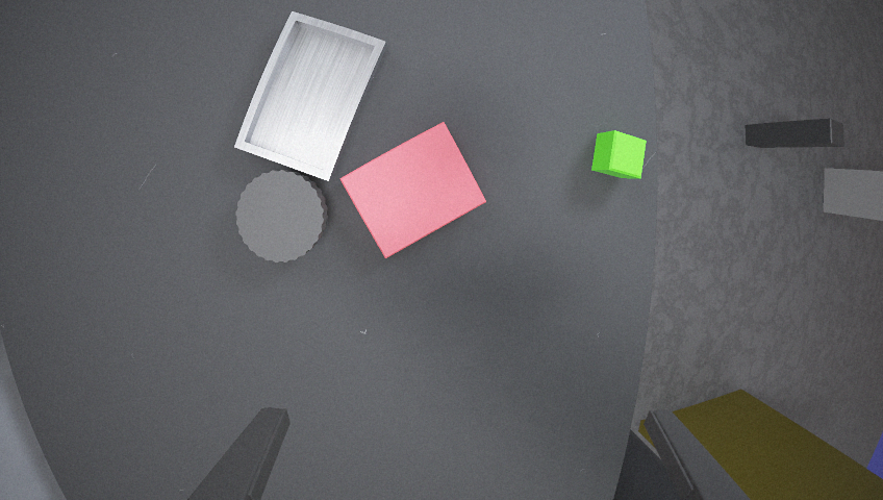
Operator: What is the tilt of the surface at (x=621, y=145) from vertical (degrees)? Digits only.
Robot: 89
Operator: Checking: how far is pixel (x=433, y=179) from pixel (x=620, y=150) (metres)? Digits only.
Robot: 0.12
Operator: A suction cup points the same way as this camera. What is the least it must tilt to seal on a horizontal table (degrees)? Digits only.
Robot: 12
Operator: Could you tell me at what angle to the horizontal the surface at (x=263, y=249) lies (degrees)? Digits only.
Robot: 0
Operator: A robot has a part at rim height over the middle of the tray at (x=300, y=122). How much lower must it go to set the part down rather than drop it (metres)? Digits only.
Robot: 0.01
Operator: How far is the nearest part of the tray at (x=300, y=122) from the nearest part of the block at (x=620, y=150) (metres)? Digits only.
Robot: 0.15
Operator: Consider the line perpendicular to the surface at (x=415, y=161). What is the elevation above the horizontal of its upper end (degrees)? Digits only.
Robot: 90
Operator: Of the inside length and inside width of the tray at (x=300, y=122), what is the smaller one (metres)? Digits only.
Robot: 0.05
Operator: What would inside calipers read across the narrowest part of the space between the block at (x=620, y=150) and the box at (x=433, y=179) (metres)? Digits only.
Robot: 0.08
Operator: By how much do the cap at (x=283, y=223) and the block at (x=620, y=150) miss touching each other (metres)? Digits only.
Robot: 0.18
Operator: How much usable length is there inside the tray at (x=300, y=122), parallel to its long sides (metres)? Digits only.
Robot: 0.08
